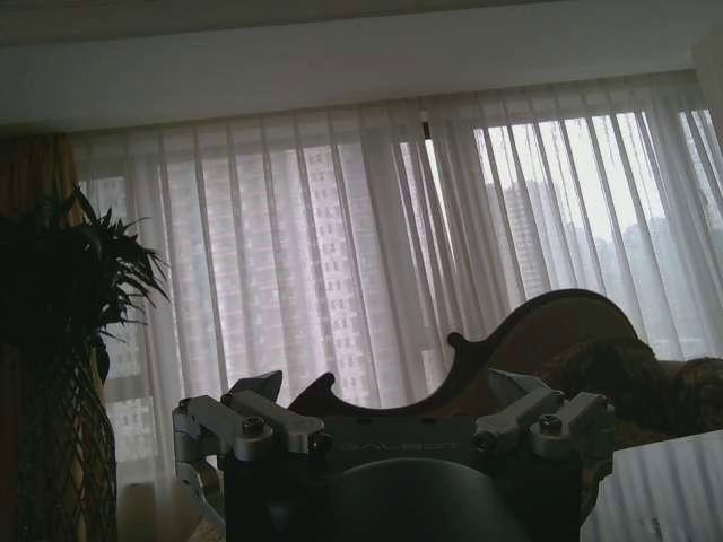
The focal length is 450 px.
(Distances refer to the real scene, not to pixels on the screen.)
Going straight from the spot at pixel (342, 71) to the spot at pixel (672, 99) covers 2.20 metres.
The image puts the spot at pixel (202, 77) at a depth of 1.94 metres.
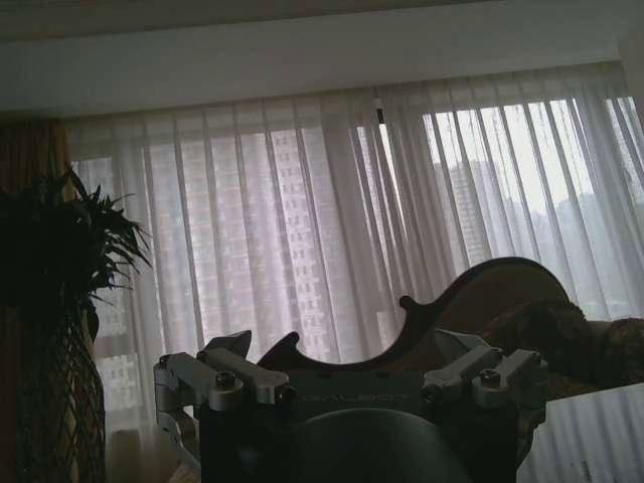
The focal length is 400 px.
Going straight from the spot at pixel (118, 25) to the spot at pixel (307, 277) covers 1.54 metres.
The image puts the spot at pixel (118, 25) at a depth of 1.59 metres.
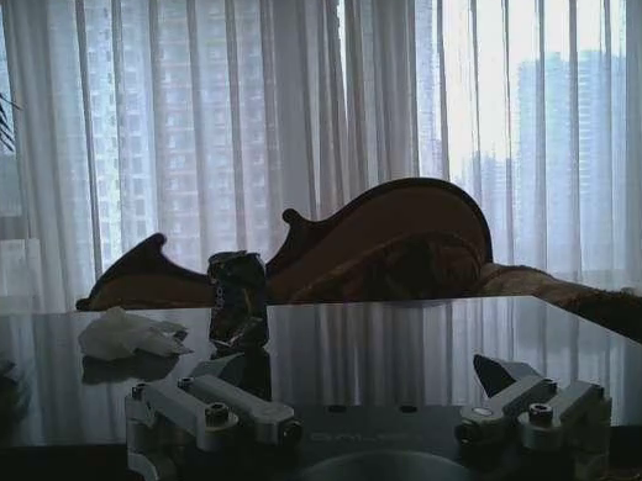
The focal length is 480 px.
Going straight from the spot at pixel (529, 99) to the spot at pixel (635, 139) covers 0.60 metres.
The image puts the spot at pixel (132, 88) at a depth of 2.52 metres.
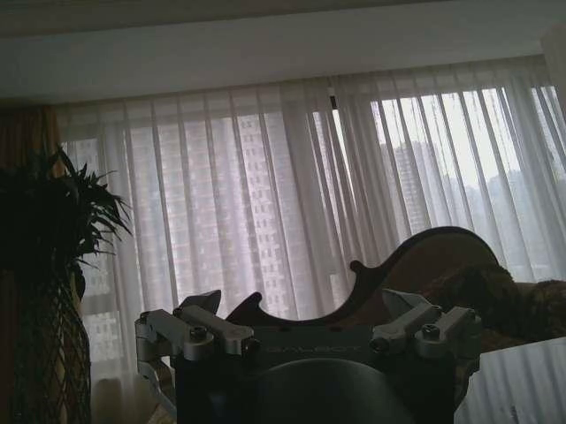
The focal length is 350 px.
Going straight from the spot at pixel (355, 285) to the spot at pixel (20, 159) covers 2.18 metres.
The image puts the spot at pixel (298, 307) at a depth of 2.34 metres.
